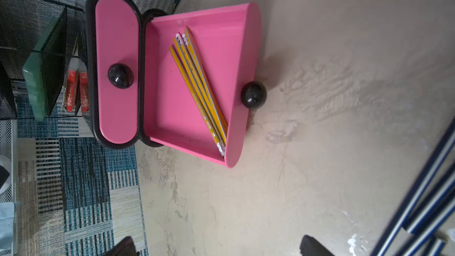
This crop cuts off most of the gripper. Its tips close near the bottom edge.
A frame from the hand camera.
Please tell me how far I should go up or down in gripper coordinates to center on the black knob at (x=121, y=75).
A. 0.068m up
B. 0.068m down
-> A
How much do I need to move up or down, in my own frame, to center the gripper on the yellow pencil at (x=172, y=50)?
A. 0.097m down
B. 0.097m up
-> B
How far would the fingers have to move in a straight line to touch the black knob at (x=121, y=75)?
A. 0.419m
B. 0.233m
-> B
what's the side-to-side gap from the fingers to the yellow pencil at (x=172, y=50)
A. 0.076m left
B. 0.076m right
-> A
